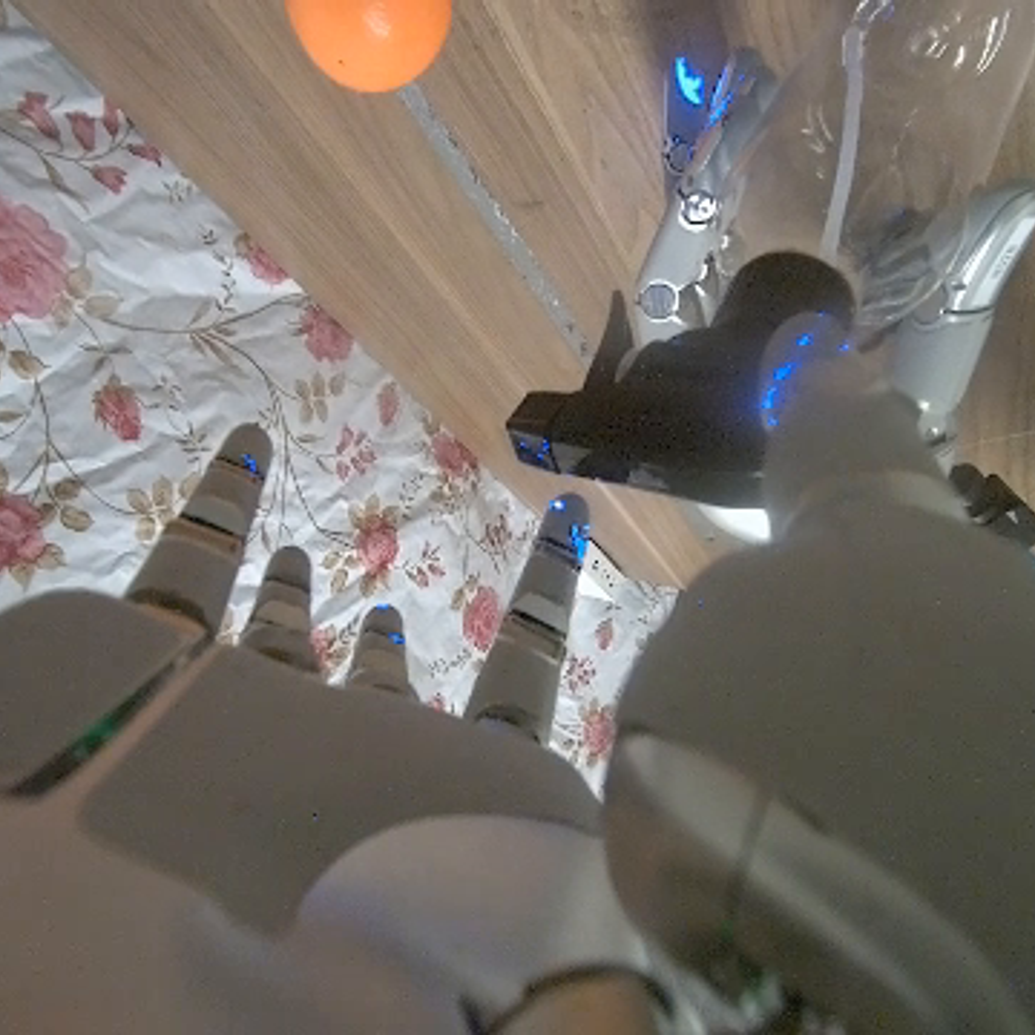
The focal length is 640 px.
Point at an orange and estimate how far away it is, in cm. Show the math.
Location: (372, 41)
Opposite edges: (306, 46), (438, 46)
Apparent size = 438 - 306 = 132 px
Real size: about 5.6 cm
Distance from the camera = focal length * real size / apparent size = 640 * 5.6 / 132 = 27.2 cm
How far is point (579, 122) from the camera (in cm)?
33.9
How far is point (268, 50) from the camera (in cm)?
37.7
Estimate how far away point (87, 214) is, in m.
0.477
